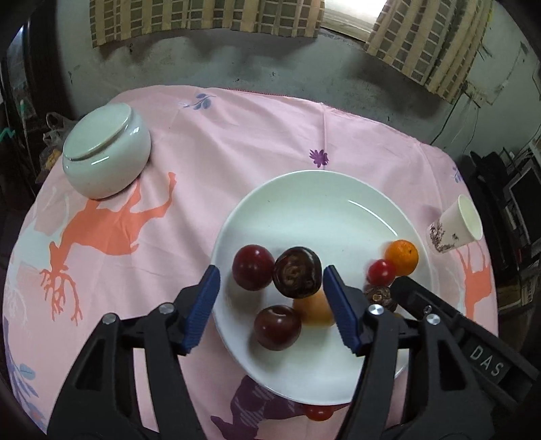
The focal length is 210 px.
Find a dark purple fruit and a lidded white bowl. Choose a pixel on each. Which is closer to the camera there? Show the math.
Dark purple fruit: pixel (297, 271), depth ≈ 13.7 cm
Lidded white bowl: pixel (107, 151), depth ≈ 17.3 cm
Depths: 13.7 < 17.3
Closer: dark purple fruit
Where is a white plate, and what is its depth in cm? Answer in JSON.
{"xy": [318, 203], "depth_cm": 24.4}
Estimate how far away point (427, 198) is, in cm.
29.7
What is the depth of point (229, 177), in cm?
25.0
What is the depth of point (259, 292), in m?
0.190
